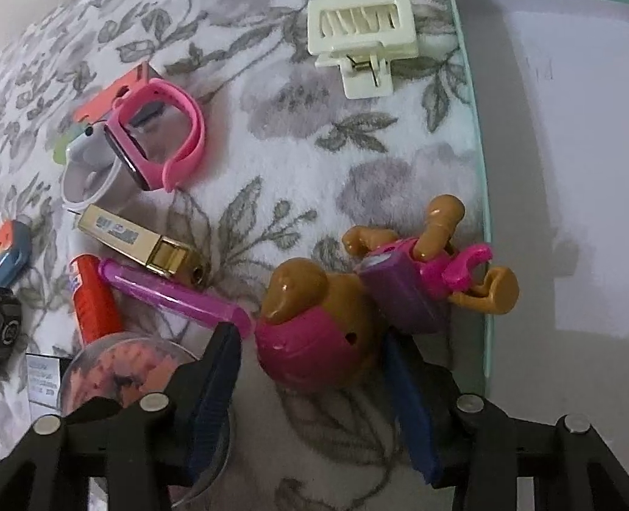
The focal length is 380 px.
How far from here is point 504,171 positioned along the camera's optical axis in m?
0.13

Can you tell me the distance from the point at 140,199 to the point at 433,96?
0.16 m

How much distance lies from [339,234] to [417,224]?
1.22 inches

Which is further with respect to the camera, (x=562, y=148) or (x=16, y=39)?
(x=16, y=39)

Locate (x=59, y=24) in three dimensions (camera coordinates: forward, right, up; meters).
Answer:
(0.368, -0.367, 0.326)

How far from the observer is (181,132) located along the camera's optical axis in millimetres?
196

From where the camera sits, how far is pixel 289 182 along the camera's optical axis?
164mm

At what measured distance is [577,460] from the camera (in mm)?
56

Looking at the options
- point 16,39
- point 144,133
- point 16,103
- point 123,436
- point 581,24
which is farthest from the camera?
point 16,39

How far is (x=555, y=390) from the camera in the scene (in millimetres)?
106

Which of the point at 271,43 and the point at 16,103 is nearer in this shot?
the point at 271,43

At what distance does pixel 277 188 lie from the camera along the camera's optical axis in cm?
16.5

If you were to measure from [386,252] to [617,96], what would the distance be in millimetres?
144

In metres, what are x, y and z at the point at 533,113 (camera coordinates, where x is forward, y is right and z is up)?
(0.134, 0.096, 0.060)

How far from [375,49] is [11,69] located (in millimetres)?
594

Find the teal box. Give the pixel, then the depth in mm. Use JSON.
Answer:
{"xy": [616, 210], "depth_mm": 113}

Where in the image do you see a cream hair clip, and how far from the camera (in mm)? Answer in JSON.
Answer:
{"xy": [362, 34], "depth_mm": 147}

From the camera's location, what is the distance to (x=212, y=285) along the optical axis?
0.16 metres

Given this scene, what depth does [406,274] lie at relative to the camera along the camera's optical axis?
9.7 cm
